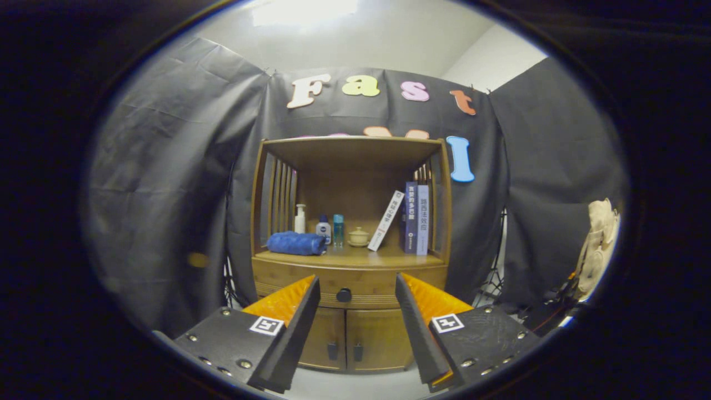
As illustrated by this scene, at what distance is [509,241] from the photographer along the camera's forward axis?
2.786ft

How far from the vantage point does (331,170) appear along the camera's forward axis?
80.0cm

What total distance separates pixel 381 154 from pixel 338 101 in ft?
2.04

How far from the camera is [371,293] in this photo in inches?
16.14

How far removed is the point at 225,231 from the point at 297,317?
0.91 meters

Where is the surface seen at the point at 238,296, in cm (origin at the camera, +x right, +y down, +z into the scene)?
(-73.3, 61.3, 77.0)

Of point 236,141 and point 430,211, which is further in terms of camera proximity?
point 236,141

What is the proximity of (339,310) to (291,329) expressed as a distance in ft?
1.40

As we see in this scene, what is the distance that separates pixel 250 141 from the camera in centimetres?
76.6

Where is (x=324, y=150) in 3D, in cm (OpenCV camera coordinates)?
(-12.1, -21.7, 57.4)

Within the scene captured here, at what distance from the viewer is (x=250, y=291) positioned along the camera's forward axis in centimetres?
74.2

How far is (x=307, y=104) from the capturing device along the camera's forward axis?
2.952 feet

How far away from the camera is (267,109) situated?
79.8 centimetres

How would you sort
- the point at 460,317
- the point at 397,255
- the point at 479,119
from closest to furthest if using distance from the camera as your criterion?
the point at 460,317
the point at 397,255
the point at 479,119

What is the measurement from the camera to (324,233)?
2.339 feet

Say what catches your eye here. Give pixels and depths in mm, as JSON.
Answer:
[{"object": "blue towel", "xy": [296, 243], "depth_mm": 499}, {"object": "shut drawer", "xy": [366, 283], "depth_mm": 413}, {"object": "wooden cabinet", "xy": [350, 311], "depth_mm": 404}]

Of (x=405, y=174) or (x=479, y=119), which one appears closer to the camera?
(x=405, y=174)

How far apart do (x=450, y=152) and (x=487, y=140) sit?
36.1cm
